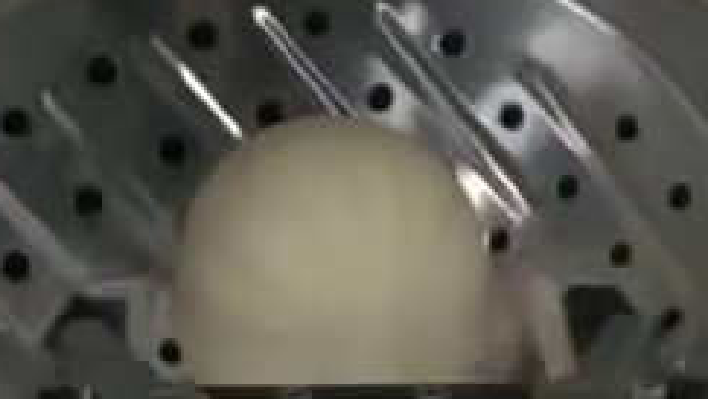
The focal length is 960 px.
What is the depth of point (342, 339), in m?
0.226
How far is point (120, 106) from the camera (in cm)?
22.3
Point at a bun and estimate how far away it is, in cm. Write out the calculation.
Location: (327, 251)
Edges: (177, 254), (486, 248)
Size in pixels = sqrt((486 - 177)^2 + (254 - 248)^2) = 309 px
True size: about 7.8 cm
Distance from the camera = focal length * true size / size in pixels = 960 * 7.8 / 309 = 24.2 cm
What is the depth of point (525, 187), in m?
0.246
